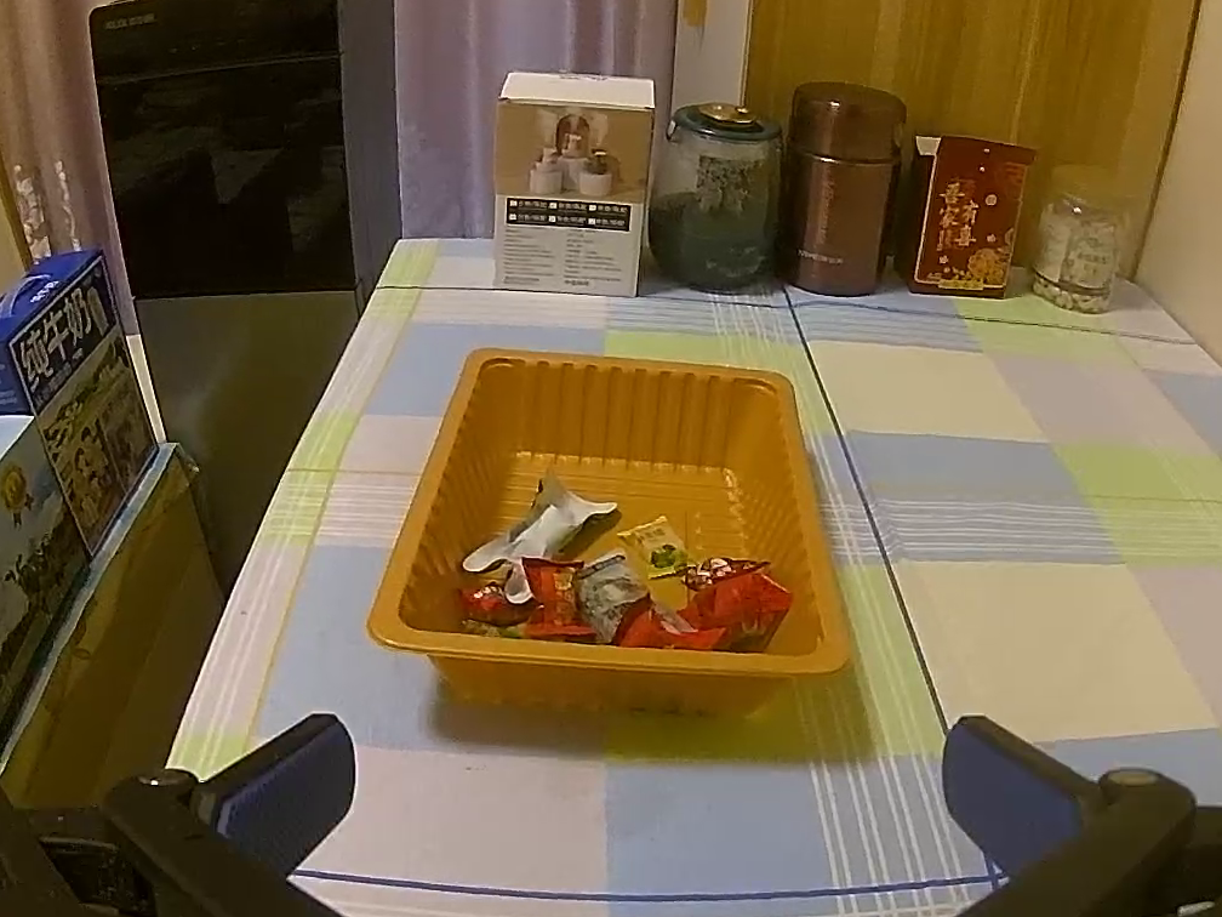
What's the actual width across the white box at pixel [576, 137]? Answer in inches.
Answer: 5.3
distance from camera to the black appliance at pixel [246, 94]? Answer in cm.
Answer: 85.5
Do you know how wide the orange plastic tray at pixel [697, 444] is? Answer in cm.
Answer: 21.4
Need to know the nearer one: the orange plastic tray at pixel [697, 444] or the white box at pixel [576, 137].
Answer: orange plastic tray
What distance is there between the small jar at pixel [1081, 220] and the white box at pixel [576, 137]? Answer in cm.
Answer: 52.1
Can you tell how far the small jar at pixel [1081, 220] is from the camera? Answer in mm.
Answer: 832
